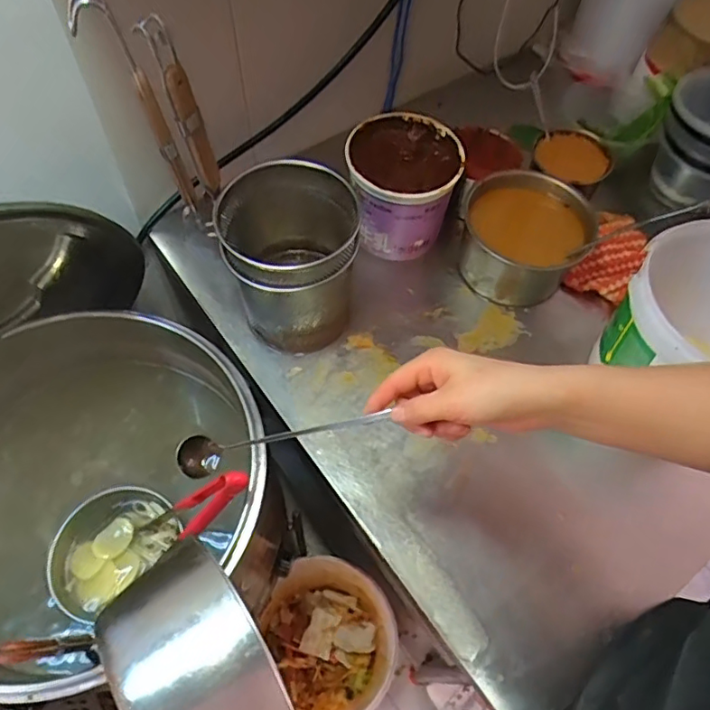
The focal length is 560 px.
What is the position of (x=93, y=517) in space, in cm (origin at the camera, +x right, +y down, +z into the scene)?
(-33.1, 20.5, 70.8)

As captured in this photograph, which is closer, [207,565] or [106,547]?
[207,565]

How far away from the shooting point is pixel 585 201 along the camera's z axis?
2.644 ft

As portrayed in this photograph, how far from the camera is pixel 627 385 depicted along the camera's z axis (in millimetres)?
416

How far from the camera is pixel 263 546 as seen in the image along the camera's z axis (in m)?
0.96

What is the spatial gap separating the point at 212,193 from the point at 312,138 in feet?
2.18

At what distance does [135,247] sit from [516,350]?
1.730ft

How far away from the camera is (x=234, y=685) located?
350 millimetres

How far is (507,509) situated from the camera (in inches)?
25.37

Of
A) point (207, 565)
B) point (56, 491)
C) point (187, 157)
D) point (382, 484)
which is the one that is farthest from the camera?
point (56, 491)

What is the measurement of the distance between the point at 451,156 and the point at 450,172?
0.076 ft

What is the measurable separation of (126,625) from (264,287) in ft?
1.15

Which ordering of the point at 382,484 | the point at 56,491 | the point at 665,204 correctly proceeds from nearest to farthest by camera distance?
the point at 382,484 < the point at 56,491 < the point at 665,204

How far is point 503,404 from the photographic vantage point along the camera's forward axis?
0.42m

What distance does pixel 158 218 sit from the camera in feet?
2.88

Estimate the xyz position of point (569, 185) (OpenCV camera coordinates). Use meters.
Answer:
(0.306, -0.242, 0.797)

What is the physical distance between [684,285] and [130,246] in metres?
0.72

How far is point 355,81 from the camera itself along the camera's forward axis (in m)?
1.08

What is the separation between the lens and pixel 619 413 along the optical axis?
0.42 m

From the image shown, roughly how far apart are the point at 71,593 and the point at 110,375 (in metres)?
0.29

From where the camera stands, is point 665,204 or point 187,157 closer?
point 187,157

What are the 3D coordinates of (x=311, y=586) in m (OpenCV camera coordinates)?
(-0.103, 0.547, 1.318)
